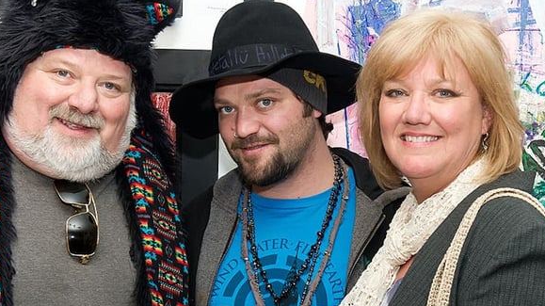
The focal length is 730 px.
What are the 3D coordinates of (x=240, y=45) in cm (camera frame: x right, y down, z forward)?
(-9, -31, 212)

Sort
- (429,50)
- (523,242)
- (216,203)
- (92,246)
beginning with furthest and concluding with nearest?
(216,203) > (92,246) > (429,50) > (523,242)

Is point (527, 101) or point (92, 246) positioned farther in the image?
point (527, 101)

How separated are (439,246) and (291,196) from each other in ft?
2.53

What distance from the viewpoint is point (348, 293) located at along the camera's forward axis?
70.5 inches

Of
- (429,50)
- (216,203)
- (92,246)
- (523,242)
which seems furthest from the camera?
(216,203)

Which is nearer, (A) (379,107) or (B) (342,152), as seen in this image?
(A) (379,107)

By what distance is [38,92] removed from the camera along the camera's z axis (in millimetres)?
1862

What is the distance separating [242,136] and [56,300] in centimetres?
71

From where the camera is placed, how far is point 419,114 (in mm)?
1579

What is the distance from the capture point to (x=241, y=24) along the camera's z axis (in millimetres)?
2127

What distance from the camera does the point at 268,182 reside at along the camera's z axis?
2.14 metres

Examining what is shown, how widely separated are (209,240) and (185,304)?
0.70ft

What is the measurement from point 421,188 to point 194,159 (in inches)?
42.0

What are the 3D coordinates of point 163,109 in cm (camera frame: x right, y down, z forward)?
(-37, -15, 248)

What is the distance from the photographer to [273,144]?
2.15 meters

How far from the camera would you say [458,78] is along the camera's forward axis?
1.56 metres

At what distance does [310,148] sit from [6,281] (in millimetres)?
949

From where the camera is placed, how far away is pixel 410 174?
65.3 inches

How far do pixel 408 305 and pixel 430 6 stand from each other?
1.24 meters

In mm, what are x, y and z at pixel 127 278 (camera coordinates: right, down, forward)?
(-390, 337, 1946)

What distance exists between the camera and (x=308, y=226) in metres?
2.12

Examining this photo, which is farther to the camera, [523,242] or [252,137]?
[252,137]
